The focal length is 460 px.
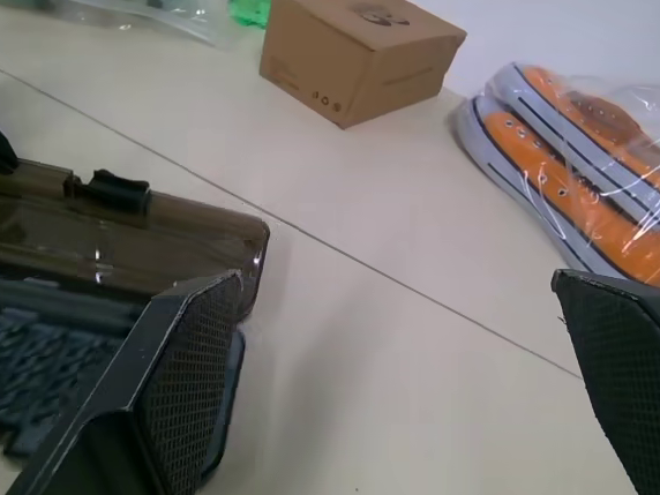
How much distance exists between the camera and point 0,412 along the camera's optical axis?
165 millimetres

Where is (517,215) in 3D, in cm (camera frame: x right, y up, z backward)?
(18.6, 3.2, -45.1)

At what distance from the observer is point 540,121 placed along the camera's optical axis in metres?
0.43

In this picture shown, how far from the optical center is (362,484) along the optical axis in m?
0.21

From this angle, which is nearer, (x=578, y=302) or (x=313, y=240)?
(x=578, y=302)

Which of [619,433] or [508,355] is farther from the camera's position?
[508,355]

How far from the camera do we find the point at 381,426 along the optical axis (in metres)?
0.23

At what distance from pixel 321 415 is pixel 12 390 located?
0.13 meters

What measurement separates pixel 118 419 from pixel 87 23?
497 millimetres

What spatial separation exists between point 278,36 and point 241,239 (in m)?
0.27

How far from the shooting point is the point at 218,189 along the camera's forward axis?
0.33 metres

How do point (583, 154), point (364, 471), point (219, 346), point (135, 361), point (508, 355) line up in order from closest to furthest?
point (135, 361), point (219, 346), point (364, 471), point (508, 355), point (583, 154)

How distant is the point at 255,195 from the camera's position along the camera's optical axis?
340 millimetres

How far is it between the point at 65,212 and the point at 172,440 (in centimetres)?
22.1

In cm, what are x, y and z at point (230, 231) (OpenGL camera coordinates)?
(-5.8, 0.9, -26.7)

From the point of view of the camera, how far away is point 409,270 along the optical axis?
330 mm

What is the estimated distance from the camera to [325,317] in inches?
10.53

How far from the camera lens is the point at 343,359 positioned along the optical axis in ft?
0.81

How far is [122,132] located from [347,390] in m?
0.27

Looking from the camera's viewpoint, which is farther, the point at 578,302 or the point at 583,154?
the point at 583,154

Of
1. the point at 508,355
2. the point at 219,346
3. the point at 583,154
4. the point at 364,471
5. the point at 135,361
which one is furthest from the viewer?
the point at 583,154

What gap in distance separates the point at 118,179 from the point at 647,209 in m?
0.40

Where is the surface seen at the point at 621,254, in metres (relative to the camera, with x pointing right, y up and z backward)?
(0.240, -0.006, -0.372)
